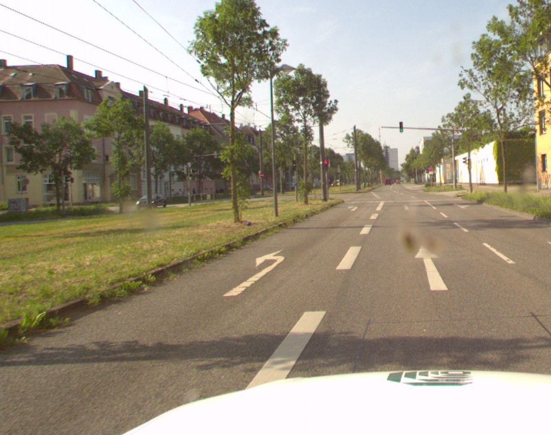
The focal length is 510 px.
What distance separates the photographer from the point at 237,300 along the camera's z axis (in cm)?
704

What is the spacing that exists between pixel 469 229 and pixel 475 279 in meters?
7.31

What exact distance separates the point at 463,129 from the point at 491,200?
13914 mm

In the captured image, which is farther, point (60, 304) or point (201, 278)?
point (201, 278)

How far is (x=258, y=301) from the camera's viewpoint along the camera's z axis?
6.91m

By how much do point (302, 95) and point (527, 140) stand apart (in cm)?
3881

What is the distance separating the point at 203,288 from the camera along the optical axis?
808cm

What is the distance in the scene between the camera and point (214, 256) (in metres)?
11.5

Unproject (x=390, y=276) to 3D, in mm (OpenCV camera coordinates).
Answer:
(1792, 908, 7825)

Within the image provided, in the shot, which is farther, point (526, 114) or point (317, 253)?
point (526, 114)

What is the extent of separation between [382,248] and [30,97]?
6596 cm

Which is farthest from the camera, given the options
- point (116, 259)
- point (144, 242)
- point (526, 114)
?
point (526, 114)

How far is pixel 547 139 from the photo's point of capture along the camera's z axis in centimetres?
3847

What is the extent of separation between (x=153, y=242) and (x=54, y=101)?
197ft

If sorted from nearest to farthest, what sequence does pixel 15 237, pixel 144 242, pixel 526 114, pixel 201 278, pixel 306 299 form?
pixel 306 299 → pixel 201 278 → pixel 144 242 → pixel 15 237 → pixel 526 114

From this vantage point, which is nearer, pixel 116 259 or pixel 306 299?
pixel 306 299

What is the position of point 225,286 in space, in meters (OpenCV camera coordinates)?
(-0.62, 0.98, 8.07)

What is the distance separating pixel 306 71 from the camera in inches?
1200

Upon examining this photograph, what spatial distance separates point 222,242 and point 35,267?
12.3 feet

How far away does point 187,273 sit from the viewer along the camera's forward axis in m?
9.44

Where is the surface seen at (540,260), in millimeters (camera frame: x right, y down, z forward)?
(4545, 788, 8098)

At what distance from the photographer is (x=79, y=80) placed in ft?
240

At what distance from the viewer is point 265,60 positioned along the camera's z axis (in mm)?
17260
